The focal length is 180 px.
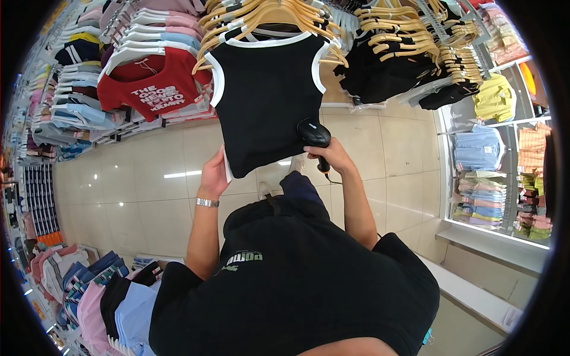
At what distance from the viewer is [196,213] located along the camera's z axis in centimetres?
42.1

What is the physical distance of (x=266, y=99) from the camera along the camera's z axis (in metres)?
0.448

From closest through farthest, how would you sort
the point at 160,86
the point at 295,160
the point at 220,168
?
the point at 220,168
the point at 160,86
the point at 295,160

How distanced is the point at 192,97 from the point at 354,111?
122.0cm

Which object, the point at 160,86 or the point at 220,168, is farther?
the point at 160,86

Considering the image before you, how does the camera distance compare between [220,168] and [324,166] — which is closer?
[220,168]

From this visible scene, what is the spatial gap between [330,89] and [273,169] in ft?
2.583

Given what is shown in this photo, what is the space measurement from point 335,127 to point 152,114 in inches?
50.84

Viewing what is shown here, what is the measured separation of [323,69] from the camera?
122.0 centimetres

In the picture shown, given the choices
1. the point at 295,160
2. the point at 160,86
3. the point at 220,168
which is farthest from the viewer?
the point at 295,160

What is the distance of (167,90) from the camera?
558 mm

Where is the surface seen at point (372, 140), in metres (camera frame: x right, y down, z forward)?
(0.805, -0.311, 1.403)

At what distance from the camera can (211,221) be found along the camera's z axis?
1.399 feet

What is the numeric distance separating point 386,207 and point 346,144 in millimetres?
682

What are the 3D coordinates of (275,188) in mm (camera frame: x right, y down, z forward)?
(-29, 87, 1347)

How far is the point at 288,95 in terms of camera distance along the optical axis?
45.8cm

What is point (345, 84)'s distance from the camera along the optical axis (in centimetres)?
72.5

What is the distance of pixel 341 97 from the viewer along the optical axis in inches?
50.98

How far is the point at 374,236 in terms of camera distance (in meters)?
0.420

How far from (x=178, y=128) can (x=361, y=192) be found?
1410 millimetres

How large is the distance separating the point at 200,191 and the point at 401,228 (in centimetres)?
174.6

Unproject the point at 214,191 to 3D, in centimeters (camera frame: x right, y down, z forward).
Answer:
(-15.9, 3.6, 42.7)

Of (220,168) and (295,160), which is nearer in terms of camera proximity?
(220,168)
